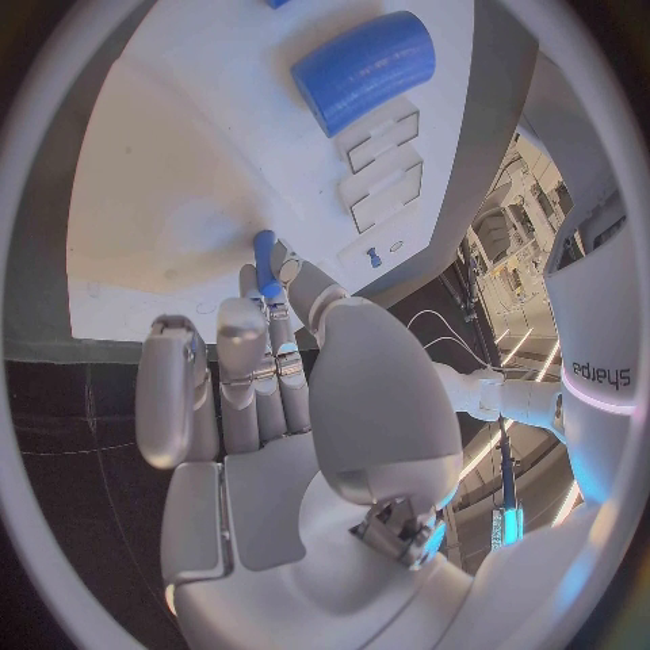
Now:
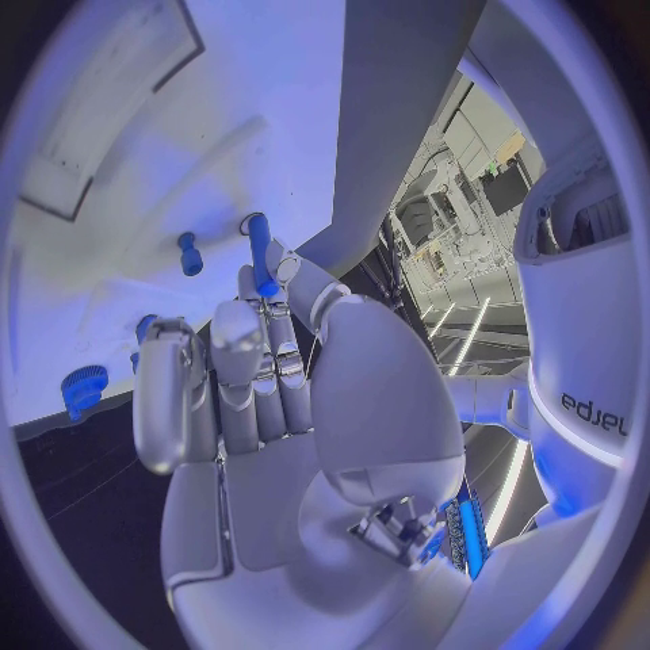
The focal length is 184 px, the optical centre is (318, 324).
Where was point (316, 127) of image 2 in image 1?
[430, 200]
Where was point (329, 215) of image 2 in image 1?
[426, 240]
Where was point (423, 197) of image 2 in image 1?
[499, 210]
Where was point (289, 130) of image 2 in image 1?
[419, 203]
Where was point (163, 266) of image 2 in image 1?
[350, 258]
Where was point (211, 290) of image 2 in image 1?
[356, 278]
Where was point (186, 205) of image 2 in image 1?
[374, 233]
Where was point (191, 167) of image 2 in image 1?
[384, 219]
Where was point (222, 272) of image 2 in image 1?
[367, 269]
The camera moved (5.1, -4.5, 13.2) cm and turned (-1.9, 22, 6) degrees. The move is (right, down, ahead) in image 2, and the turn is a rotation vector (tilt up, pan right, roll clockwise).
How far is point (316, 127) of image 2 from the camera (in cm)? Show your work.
Same point in image 1: (430, 200)
Lens distortion: too large to triangulate
Depth: about 9.4 cm
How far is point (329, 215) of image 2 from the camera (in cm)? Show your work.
Same point in image 1: (426, 240)
Lens distortion: too large to triangulate
Depth: about 21.5 cm
